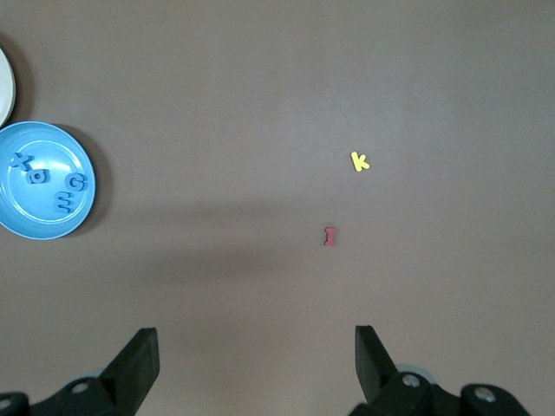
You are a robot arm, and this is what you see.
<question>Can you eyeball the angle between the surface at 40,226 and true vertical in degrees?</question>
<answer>62</answer>
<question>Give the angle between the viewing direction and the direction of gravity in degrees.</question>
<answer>7</answer>
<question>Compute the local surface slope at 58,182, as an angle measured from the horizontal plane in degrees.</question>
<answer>1</answer>
